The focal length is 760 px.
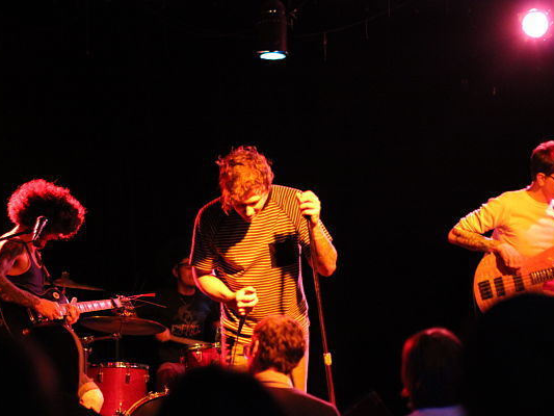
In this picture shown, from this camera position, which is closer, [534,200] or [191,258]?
[191,258]

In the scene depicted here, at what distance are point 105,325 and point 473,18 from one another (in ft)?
16.0

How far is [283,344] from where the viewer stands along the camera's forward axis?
3730mm

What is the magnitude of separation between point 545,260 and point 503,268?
1.05 feet

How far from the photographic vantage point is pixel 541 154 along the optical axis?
6.01 meters

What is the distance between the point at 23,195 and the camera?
705 centimetres

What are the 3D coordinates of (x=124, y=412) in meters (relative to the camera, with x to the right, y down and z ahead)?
(-1.46, 1.96, 7.33)

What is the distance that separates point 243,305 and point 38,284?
2.94 meters

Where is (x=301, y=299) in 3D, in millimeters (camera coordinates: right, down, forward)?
(163, 594, 4987)

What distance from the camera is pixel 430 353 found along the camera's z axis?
2.87 metres

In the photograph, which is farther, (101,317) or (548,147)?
(101,317)

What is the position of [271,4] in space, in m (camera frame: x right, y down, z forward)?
(-0.05, -1.86, 6.98)

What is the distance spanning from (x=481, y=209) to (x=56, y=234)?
377 centimetres

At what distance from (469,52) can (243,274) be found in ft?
13.9

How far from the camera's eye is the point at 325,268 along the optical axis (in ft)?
15.8

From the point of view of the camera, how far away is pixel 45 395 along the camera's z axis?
132 cm

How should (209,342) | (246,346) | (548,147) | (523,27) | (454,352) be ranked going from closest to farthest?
(454,352)
(246,346)
(548,147)
(523,27)
(209,342)

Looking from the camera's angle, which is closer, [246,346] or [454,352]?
[454,352]

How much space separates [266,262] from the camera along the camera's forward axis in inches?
191

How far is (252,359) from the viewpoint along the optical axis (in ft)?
12.6

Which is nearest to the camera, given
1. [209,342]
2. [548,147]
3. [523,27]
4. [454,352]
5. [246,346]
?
[454,352]

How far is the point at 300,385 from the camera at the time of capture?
15.6 ft

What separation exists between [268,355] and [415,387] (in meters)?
1.00
